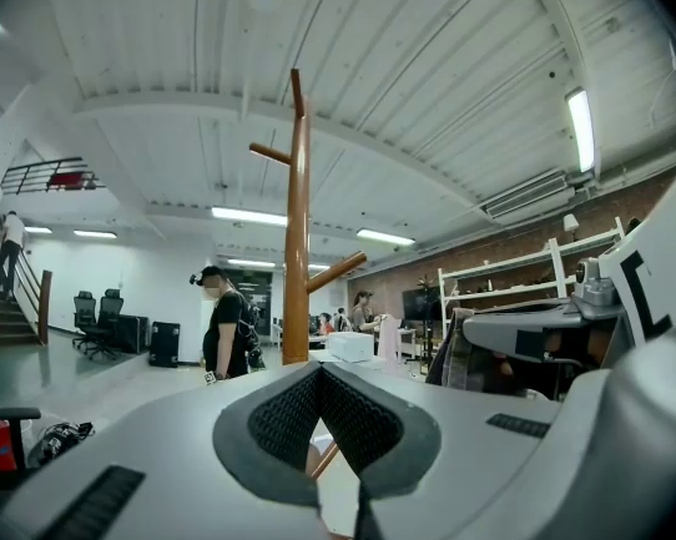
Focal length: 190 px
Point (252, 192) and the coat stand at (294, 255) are 9 feet apart.
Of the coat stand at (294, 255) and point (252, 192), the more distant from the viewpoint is point (252, 192).
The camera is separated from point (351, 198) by 9 feet.
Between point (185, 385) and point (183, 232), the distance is 10 feet.
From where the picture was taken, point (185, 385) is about 7 feet away.
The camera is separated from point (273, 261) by 15 feet.
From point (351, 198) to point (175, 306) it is 13 feet.
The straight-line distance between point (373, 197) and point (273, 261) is 10 feet.
